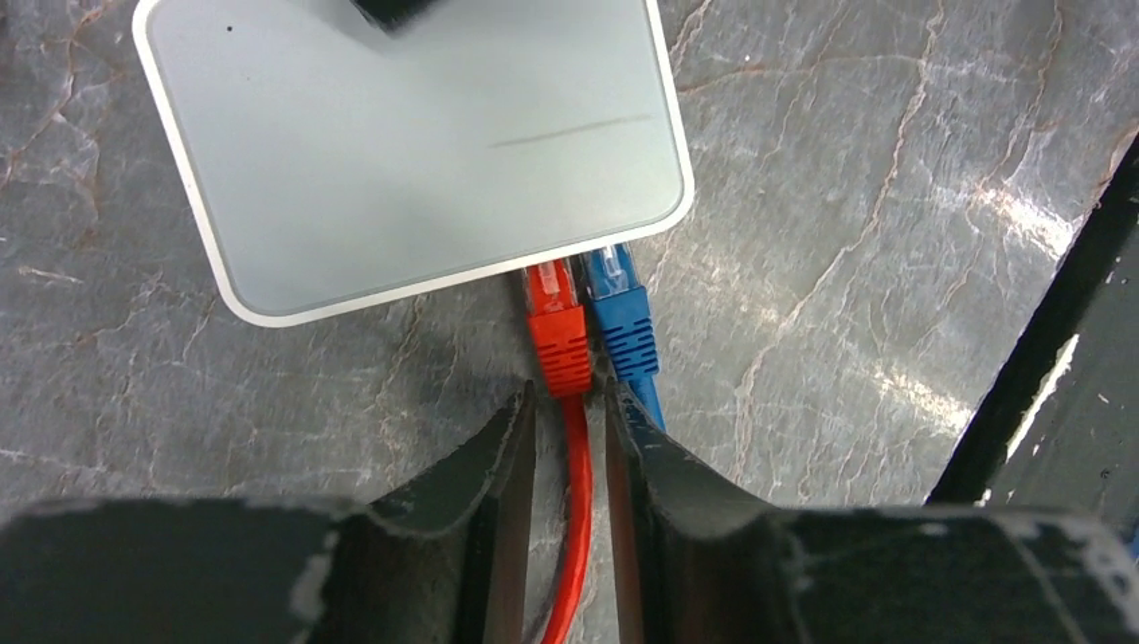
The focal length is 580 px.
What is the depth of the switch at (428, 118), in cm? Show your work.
Actual span: about 10.3 cm
Endpoints: (179, 171), (669, 67)
Apparent span = sqrt((669 - 179)^2 + (171 - 67)^2) = 501 px
Depth = focal length * actual span / apparent span = 580 * 10.3 / 501 = 11.9 cm
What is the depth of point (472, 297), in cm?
14.8
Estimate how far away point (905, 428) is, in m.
0.175
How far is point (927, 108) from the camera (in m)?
0.164
